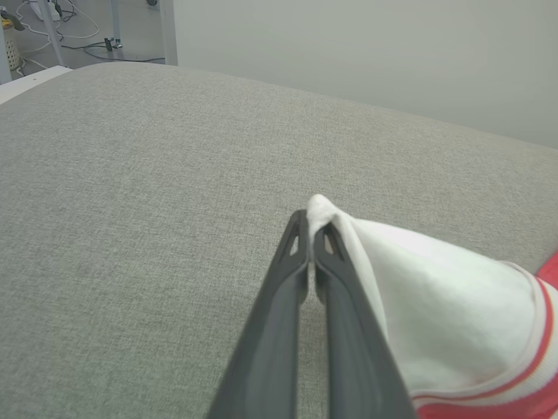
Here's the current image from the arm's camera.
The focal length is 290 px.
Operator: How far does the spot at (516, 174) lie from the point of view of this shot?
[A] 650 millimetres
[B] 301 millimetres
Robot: [B] 301 millimetres
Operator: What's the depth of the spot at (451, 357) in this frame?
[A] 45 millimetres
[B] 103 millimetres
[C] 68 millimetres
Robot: [B] 103 millimetres
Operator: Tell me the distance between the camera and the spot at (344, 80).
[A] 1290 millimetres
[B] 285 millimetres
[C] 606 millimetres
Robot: [C] 606 millimetres
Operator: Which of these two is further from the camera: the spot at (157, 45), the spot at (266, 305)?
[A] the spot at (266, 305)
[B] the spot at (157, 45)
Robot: [B] the spot at (157, 45)
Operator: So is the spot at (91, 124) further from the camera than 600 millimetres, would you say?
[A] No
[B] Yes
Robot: [A] No
